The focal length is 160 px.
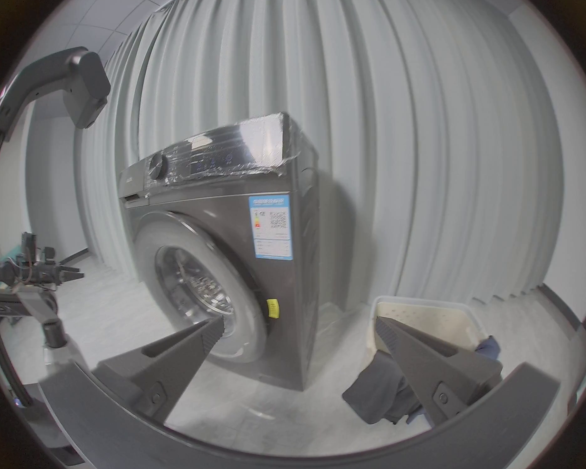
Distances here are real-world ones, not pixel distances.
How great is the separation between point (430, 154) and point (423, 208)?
259mm

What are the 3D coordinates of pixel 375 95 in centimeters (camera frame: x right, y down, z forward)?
(38.5, -66.2, 57.7)

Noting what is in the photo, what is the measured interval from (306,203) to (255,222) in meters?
0.12

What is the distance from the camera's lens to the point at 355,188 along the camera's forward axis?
659 millimetres

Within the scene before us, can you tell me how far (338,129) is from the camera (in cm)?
65.3

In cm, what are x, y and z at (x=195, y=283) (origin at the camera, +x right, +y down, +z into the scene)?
(-34.2, 17.2, 51.3)

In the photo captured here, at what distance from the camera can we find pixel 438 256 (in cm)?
71.2

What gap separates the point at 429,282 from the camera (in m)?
0.77

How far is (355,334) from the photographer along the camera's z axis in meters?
0.72

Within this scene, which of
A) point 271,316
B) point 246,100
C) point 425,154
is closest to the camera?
point 271,316

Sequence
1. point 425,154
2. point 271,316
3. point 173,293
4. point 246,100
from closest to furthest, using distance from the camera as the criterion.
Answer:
point 271,316
point 173,293
point 425,154
point 246,100

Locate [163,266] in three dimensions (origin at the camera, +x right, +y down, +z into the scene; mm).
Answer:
(-387, 95, 409)

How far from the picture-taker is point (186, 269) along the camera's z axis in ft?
1.59

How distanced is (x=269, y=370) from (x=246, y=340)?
0.23 m

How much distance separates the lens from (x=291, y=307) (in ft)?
1.02

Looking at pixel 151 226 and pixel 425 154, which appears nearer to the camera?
pixel 151 226

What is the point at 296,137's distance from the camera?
0.756ft

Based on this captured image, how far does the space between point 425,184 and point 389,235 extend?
12.08 inches

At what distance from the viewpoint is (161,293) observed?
42.7cm

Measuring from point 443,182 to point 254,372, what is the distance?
1.09 m

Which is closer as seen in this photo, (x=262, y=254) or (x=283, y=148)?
(x=283, y=148)

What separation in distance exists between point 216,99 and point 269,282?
3.437 feet
